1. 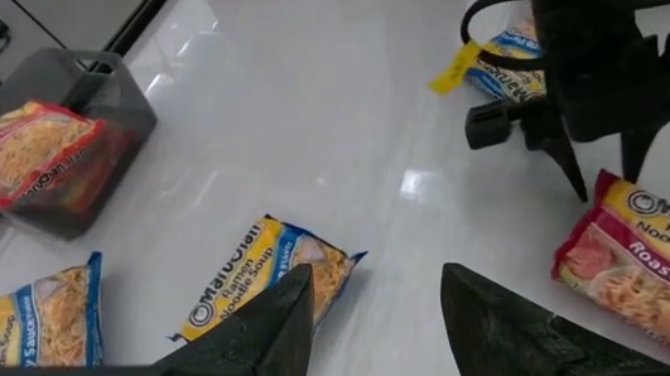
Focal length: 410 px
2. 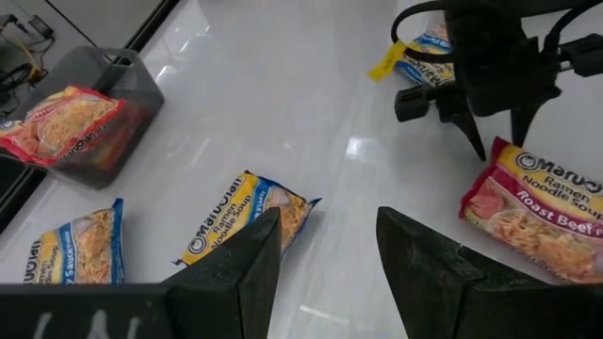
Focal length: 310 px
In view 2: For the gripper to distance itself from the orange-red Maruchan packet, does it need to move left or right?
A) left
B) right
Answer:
A
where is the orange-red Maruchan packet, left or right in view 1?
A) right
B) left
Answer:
A
